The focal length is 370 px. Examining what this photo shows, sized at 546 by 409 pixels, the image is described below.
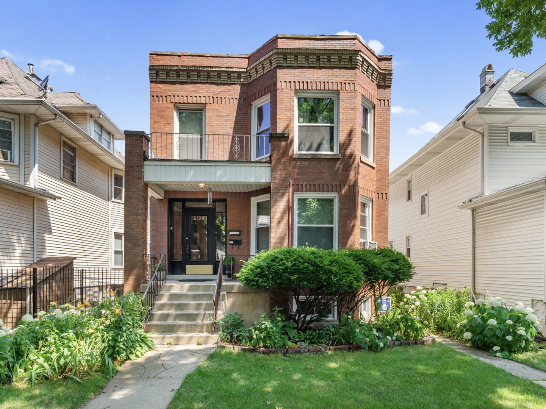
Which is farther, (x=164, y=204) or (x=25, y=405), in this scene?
(x=164, y=204)

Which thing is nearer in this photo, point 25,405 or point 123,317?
point 25,405

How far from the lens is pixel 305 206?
34.1ft

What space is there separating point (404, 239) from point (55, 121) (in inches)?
616

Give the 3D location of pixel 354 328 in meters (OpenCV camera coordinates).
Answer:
(1.64, 2.48, 7.45)

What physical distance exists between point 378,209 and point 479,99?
717cm

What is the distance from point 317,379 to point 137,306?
3735mm

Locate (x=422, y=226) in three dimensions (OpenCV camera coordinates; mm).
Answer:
(6536, 954, 16234)

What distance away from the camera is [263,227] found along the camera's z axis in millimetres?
11094

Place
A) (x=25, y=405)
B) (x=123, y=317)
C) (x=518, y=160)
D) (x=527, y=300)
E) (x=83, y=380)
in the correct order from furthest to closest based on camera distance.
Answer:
1. (x=518, y=160)
2. (x=527, y=300)
3. (x=123, y=317)
4. (x=83, y=380)
5. (x=25, y=405)

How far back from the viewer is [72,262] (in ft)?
37.6

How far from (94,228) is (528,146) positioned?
1674 centimetres

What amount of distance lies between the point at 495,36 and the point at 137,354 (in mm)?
8412

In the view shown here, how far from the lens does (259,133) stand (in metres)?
11.3

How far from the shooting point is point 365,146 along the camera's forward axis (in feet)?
37.2

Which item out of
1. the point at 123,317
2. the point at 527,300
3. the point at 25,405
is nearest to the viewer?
the point at 25,405

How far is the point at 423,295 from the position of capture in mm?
9516

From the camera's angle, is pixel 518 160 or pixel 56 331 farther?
pixel 518 160

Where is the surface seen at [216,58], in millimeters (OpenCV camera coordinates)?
(-1751, -4518, 11500)

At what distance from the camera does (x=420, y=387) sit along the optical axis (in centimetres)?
523

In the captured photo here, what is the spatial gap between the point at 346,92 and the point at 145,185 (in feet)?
20.1

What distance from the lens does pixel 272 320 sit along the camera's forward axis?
7.72m

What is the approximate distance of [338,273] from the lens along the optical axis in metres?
7.63
